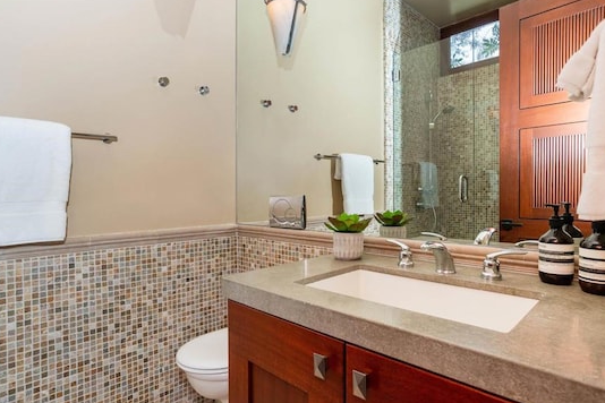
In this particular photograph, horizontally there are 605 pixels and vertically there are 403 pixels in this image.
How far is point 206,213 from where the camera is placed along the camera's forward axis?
6.24 ft

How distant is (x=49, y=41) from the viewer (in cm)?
137

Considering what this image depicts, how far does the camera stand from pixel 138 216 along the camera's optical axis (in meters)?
1.63

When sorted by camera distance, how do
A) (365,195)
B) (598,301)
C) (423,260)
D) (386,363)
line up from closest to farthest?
1. (386,363)
2. (598,301)
3. (423,260)
4. (365,195)

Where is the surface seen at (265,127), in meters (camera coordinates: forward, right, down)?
(2.04, -0.21, -0.42)

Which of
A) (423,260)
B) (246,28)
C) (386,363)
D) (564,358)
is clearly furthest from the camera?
(246,28)

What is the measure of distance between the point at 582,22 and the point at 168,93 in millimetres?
1609

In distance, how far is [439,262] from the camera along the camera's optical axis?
1136mm

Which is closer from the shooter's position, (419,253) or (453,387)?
(453,387)

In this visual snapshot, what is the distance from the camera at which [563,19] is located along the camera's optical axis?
1098 millimetres

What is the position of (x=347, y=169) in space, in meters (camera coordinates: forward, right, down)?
(1.78, 0.22, -0.16)

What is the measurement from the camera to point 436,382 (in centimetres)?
63

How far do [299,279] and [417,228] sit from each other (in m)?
0.60

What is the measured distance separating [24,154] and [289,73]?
1.33 m

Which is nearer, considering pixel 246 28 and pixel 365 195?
pixel 365 195

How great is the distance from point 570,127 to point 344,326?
0.90m

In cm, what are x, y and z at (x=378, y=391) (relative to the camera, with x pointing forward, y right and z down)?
(71, 15, 37)

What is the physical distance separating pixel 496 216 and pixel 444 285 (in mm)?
343

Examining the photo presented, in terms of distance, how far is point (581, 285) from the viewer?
90 cm

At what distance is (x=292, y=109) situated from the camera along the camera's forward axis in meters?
2.02

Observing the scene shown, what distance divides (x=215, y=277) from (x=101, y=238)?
2.06ft

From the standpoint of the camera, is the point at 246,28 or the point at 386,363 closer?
the point at 386,363

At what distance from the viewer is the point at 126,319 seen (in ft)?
5.19
